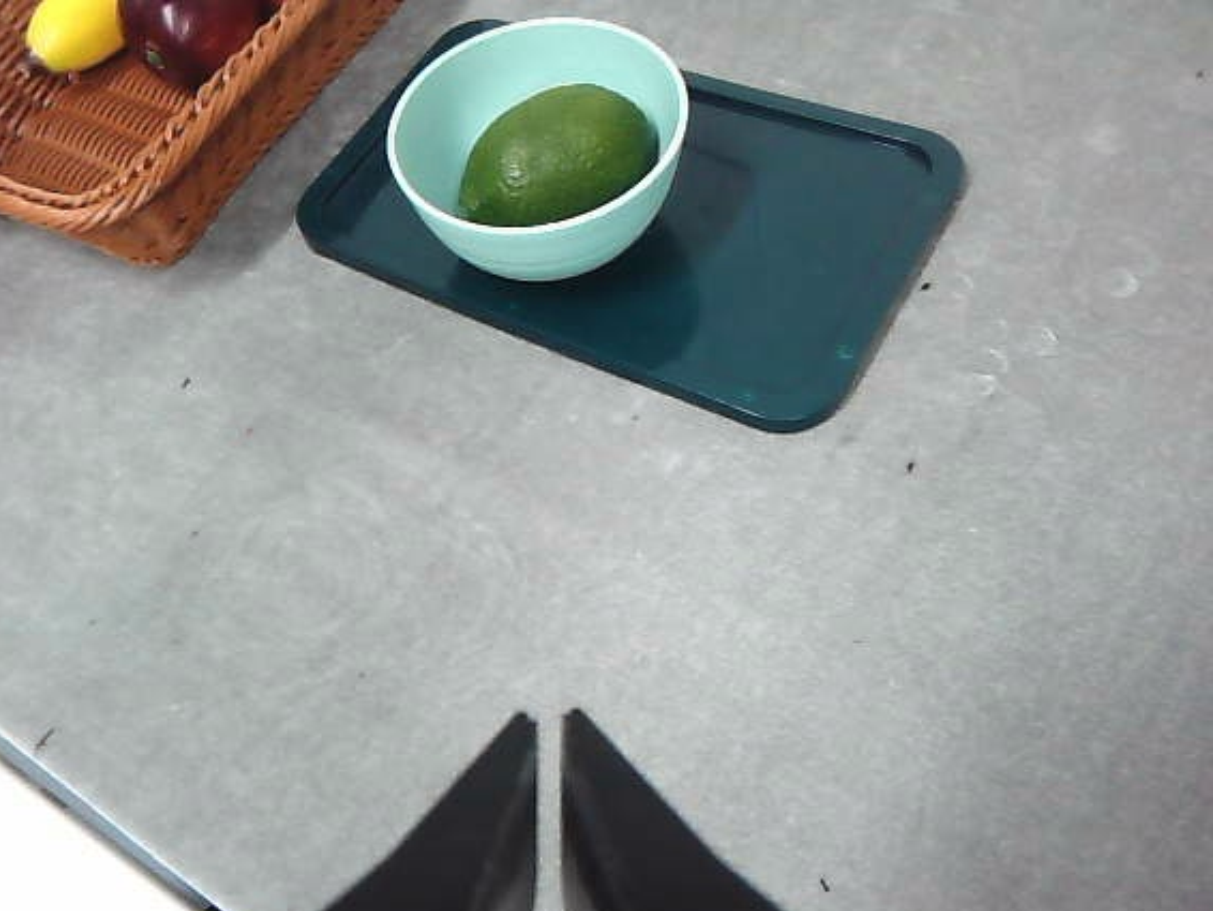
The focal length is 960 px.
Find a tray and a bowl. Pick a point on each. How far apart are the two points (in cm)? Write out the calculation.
Tray: pixel (806, 279), depth ≈ 39.5 cm
Bowl: pixel (427, 189), depth ≈ 40.4 cm
Gap in the image plane ≈ 16.1 cm
Depth gap = 40.4 - 39.5 = 0.9 cm
Straight-line distance = √(gap in the image plane² + depth gap²) = √(16.1² + 0.9²) = 16.1 cm
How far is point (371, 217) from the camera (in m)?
0.452
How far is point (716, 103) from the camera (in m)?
0.452
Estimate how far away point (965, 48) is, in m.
0.451
